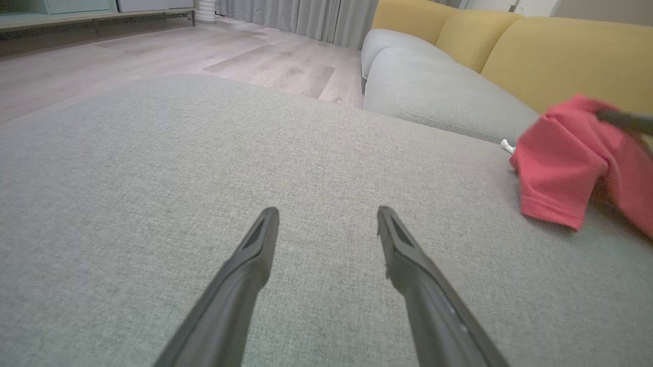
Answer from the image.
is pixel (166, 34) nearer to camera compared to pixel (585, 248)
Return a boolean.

False

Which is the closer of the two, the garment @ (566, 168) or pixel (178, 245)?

pixel (178, 245)

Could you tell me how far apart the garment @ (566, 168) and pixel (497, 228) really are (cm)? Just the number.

9.4

